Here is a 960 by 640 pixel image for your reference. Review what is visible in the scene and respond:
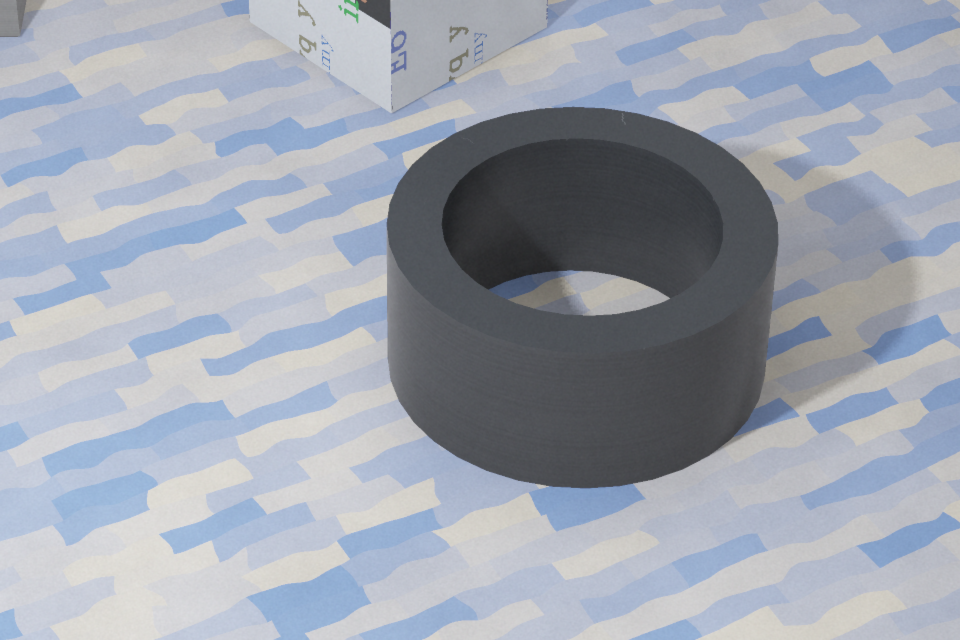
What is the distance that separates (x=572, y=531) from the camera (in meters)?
0.77

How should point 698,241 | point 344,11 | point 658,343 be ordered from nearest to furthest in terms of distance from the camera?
point 658,343 → point 698,241 → point 344,11

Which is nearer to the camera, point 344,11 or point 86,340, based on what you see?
point 86,340

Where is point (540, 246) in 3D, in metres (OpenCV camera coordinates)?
(0.017, -0.021, 0.841)

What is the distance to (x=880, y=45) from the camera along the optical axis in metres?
0.94

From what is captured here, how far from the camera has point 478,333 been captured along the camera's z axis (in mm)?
756

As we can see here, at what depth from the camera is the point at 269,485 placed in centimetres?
78.0

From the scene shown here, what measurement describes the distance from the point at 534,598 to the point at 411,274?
92 millimetres

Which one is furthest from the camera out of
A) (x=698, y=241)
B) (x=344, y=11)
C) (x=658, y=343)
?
(x=344, y=11)

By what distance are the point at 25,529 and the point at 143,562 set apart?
0.03 meters

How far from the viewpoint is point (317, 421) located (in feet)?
2.62

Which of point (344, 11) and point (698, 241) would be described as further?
point (344, 11)

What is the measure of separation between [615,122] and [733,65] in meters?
0.12

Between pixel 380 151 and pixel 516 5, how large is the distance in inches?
2.80

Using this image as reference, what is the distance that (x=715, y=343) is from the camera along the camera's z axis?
2.504 ft

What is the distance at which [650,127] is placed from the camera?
0.82 meters

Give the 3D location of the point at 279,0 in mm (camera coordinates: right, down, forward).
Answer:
(-63, -101, 922)

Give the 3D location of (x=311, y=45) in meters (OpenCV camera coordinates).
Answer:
(-0.053, -0.086, 0.920)

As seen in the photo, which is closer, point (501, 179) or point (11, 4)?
point (501, 179)

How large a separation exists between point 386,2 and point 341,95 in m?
0.04

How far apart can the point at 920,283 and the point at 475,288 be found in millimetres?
151

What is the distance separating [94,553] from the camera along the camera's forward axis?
760 millimetres

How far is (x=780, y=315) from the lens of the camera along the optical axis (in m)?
0.83
